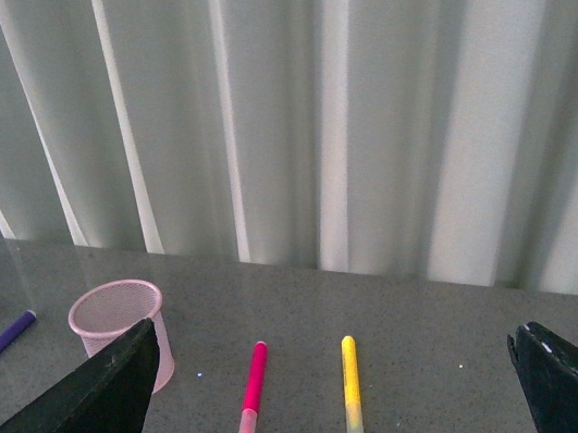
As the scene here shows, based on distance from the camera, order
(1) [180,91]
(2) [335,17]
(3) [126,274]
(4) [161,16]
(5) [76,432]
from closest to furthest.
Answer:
(5) [76,432] < (2) [335,17] < (4) [161,16] < (1) [180,91] < (3) [126,274]

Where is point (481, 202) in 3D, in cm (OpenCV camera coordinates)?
(25.4, -1.8, 56.8)

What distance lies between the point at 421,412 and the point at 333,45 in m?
0.42

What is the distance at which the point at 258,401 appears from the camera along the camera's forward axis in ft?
1.44

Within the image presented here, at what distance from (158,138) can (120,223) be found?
0.21 metres

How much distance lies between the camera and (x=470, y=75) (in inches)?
19.80

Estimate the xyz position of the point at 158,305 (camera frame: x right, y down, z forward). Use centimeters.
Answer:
(-13.2, 9.0, 43.6)

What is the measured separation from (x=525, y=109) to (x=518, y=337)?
0.48 metres

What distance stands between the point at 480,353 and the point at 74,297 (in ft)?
1.82

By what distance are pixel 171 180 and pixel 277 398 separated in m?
0.37

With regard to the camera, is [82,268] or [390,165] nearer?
[390,165]

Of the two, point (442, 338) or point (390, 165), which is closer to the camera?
point (442, 338)

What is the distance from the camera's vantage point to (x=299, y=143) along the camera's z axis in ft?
2.05

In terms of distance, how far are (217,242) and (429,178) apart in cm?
36.2

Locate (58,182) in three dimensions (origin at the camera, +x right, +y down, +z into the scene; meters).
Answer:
(-0.370, -0.055, 0.698)

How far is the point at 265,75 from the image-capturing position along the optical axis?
1.853ft

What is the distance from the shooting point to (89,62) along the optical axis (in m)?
0.62

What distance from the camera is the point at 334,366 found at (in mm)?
488

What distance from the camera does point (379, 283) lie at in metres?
0.64

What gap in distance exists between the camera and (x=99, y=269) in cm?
69.6

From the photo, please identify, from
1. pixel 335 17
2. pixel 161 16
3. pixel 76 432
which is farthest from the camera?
pixel 161 16

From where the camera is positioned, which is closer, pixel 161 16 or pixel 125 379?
pixel 125 379

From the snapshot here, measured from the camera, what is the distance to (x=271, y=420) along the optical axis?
42.5cm
